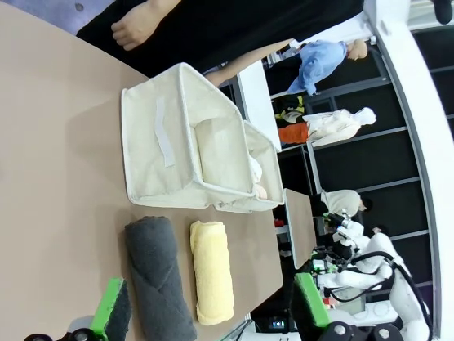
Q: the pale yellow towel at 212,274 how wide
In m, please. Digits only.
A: 0.073
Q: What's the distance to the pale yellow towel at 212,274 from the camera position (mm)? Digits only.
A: 582
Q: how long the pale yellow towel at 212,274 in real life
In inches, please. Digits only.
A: 8.2
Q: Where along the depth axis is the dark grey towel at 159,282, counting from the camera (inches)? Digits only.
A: 16.5
